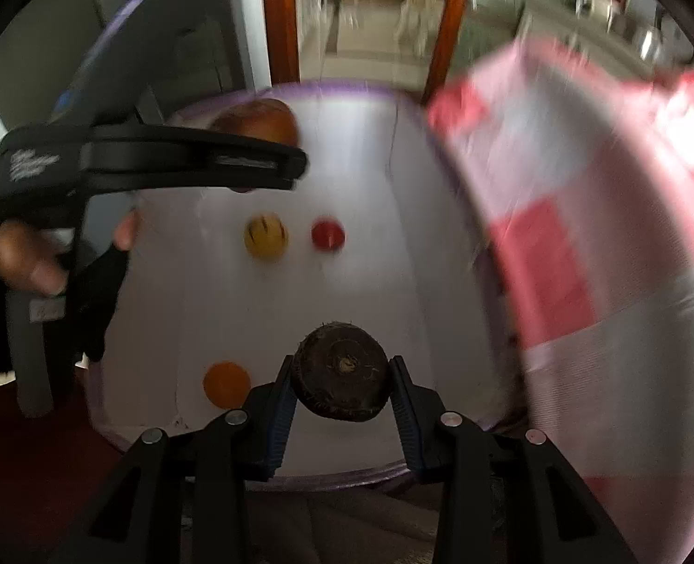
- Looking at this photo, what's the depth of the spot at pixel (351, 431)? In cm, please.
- Approximately 21.1cm
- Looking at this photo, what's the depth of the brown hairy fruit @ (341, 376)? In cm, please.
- Approximately 10.0cm
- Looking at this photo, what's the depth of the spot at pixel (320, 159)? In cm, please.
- Approximately 34.0cm
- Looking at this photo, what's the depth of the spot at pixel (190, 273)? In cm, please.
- Approximately 27.4cm
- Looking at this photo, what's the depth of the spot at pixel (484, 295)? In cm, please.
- Approximately 16.8cm
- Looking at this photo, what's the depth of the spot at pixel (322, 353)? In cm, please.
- Approximately 10.5cm
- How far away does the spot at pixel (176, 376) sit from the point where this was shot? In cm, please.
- Approximately 22.6cm
